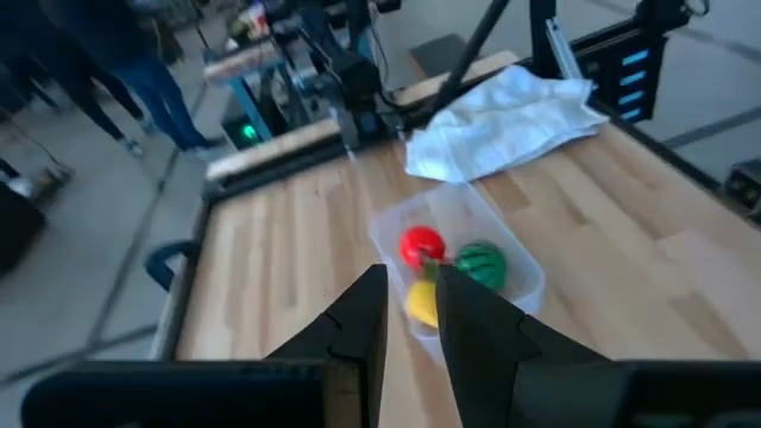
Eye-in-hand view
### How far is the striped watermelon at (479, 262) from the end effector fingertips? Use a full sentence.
The gap between the jaw tips and the striped watermelon at (479, 262) is about 32.9 cm.

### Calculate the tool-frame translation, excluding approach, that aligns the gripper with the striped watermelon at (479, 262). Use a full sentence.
The alignment correction needed for the striped watermelon at (479, 262) in the tool frame is 9.4 cm to the right and 13.5 cm down.

